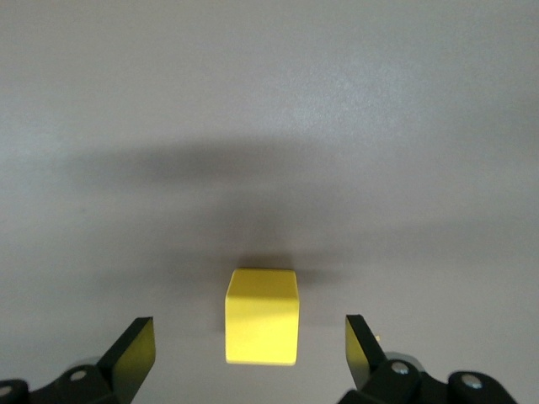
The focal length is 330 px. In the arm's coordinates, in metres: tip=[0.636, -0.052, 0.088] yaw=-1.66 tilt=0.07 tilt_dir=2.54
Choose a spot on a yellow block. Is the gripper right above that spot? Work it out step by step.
Yellow block: pixel (263, 298)
Where the gripper would land: (260, 259)
Error right in the picture: about 0.004 m
Error up in the picture: about -0.011 m
Picture right, in the arm's axes = (cos(yaw), sin(yaw)) = (cos(-1.66), sin(-1.66)) = (-0.089, -0.996)
Picture up, in the arm's axes = (-sin(yaw), cos(yaw)) = (0.996, -0.089)
Move = error right * picture right + error up * picture up = 0.004 * (-0.089, -0.996) + (-0.011) * (0.996, -0.089) = (-0.011, -0.003) m
New position = tip + move = (0.636, -0.052) + (-0.011, -0.003) = (0.625, -0.055) m
Distance to move = sqrt((-0.011)^2 + (-0.003)^2) = 0.011 m
Lined up (within 0.02 m)? 0.011 < 0.02, so yes
